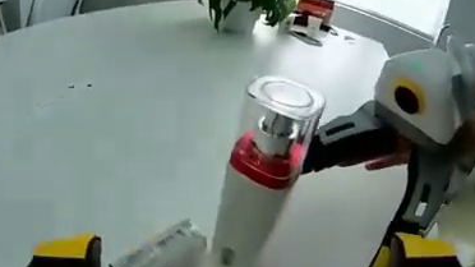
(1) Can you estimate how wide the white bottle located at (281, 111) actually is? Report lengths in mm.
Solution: It's about 38 mm across.
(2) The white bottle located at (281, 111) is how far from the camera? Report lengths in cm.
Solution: Approximately 12.4 cm.
